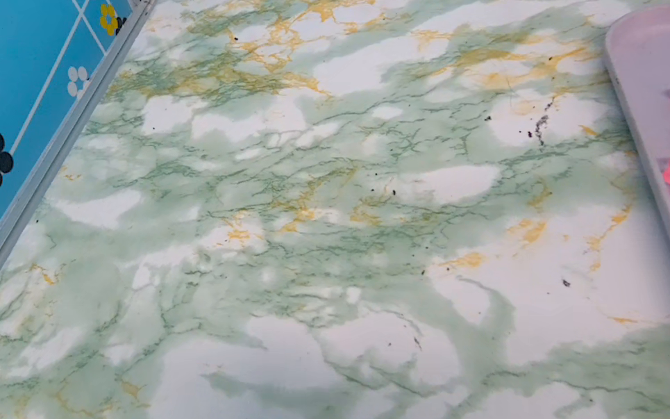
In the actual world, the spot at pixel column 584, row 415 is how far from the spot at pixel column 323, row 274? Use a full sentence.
The spot at pixel column 584, row 415 and the spot at pixel column 323, row 274 are 4.6 in apart.
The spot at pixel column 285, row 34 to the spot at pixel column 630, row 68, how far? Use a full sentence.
In the real scene, the spot at pixel column 285, row 34 and the spot at pixel column 630, row 68 are separated by 8.9 in, point to point.
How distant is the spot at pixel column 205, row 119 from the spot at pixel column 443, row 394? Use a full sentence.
As the crow flies, the spot at pixel column 443, row 394 to the spot at pixel column 205, row 119 is 8.9 in.
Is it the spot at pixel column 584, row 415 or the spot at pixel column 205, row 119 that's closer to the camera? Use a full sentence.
Between the spot at pixel column 584, row 415 and the spot at pixel column 205, row 119, the one that comes first in depth is the spot at pixel column 584, row 415.
